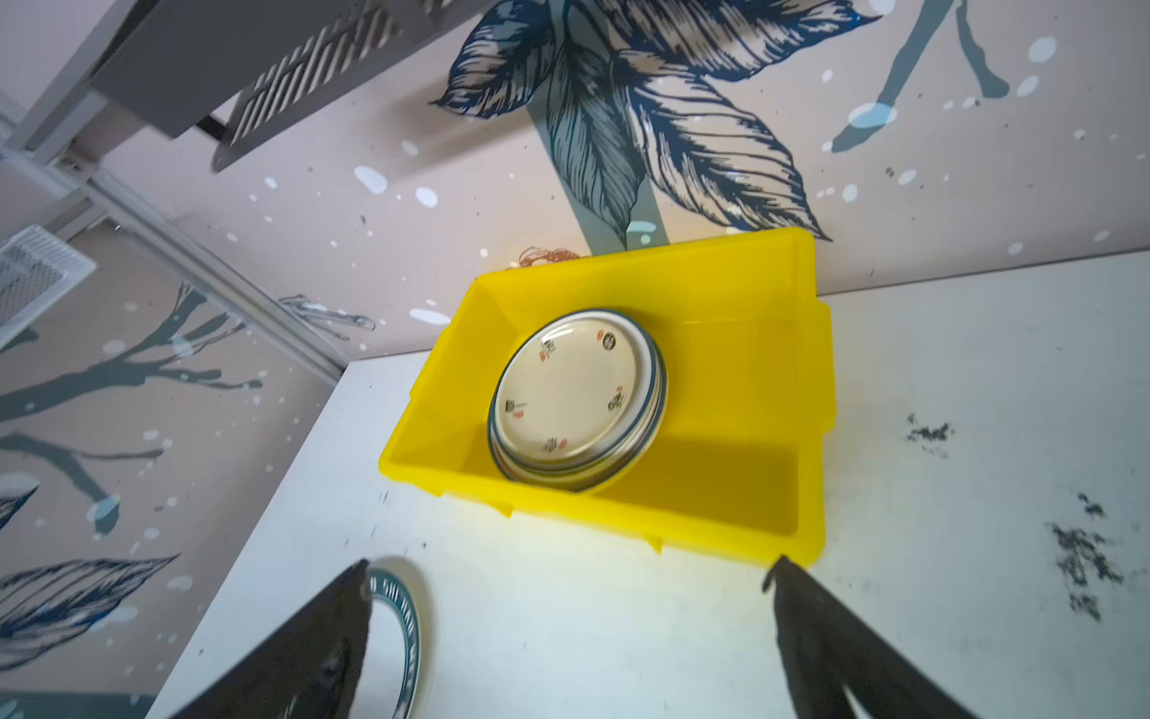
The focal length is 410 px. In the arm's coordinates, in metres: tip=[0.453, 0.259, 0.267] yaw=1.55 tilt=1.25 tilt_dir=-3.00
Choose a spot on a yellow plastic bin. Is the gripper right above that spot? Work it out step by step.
Yellow plastic bin: at (720, 492)
Going straight down, the gripper lands at: (733, 688)
Gap right in the image ≈ 0.023 m (as if seen from straight overhead; perspective puts the point's pixel left of the landing spot)
Gap up in the image ≈ 0.117 m
Image right, in the arm's axes = (cos(yaw), sin(yaw)) = (cos(1.55), sin(1.55)) = (0.021, 1.000)
Image up, in the arm's axes = (-sin(yaw), cos(yaw)) = (-1.000, 0.021)
Move = gap right × image right + gap up × image up = 0.023 × (0.021, 1.000) + 0.117 × (-1.000, 0.021) = (-0.117, 0.025) m
Goal = tip + move = (0.453, 0.259) + (-0.117, 0.025) = (0.336, 0.284) m
Distance to move = √((-0.117)² + 0.025²) = 0.120 m
Lined up (within 0.02 m)? 0.120 ≥ 0.02, so no
